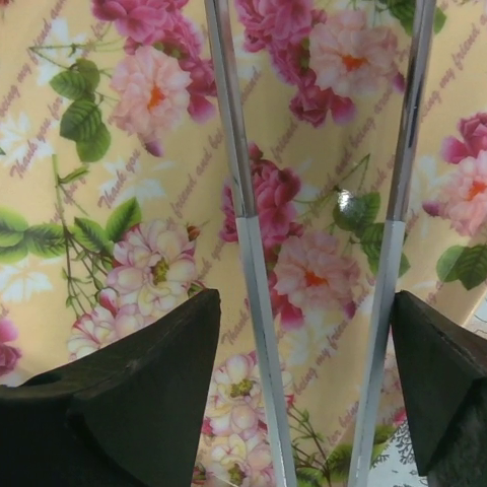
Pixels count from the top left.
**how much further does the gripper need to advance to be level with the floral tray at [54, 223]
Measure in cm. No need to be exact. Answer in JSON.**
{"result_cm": 3}

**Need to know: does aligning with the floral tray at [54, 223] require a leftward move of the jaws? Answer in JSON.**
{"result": true}

